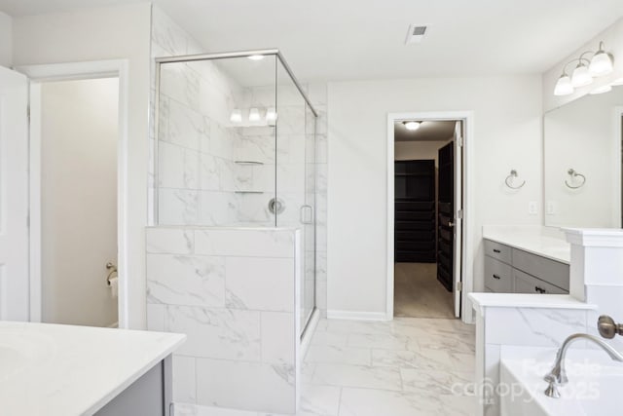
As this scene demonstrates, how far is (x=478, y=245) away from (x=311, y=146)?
187 cm

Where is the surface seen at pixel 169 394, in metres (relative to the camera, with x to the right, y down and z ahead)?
(-0.36, 0.48, 0.84)

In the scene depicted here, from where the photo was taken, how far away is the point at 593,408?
1167mm

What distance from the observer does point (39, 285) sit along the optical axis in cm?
217

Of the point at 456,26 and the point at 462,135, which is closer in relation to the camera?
the point at 456,26

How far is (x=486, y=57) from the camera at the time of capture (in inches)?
109

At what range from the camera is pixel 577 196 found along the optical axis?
263 centimetres

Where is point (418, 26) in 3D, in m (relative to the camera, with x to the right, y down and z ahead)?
(0.74, -1.25, 2.27)

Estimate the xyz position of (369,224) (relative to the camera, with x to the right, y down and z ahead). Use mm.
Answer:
(577, 165, 3281)

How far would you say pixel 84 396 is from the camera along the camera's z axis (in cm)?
62

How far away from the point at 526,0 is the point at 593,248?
1.60 m

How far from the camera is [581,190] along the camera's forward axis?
2584 mm

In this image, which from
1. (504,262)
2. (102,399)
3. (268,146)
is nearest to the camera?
(102,399)

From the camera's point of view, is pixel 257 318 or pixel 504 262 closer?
pixel 257 318

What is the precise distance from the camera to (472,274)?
3178 mm

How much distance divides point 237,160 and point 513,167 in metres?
2.55

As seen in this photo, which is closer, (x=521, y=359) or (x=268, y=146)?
(x=521, y=359)

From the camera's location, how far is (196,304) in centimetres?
191

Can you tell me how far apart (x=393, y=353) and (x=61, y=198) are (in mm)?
2819

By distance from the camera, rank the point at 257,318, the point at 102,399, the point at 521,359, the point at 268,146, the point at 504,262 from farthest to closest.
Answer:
1. the point at 504,262
2. the point at 268,146
3. the point at 257,318
4. the point at 521,359
5. the point at 102,399

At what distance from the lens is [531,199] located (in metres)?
3.10

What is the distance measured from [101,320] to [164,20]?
2.46 m

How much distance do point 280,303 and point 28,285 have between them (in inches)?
66.8
